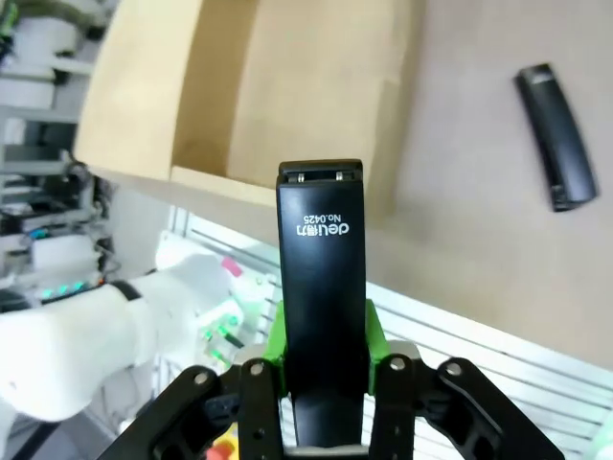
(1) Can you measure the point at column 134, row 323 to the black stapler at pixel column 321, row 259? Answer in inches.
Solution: 14.6 inches
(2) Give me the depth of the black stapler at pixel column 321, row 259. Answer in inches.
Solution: 4.3 inches
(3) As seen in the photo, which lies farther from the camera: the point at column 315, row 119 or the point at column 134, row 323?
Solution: the point at column 134, row 323
